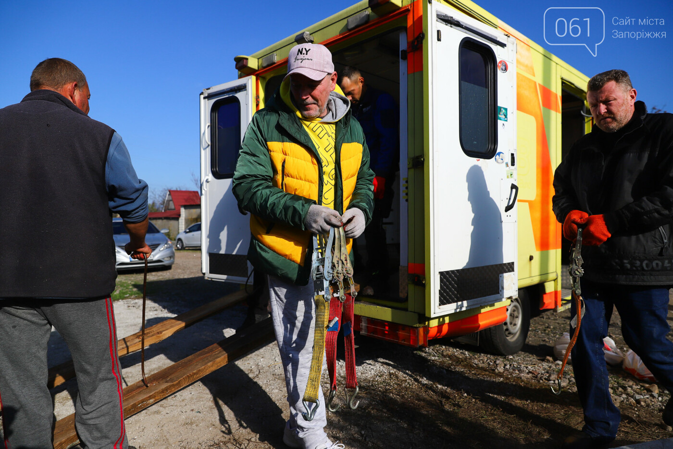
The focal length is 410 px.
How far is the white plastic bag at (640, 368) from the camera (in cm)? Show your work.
Edges: (626, 353), (655, 381)
Actual span: about 34.0 cm
Span in pixels = sqrt((655 - 626)^2 + (381 - 353)^2) = 40 px
Depth = focal length * actual span / span in pixels = 410 * 34.0 / 40 = 348.5 cm
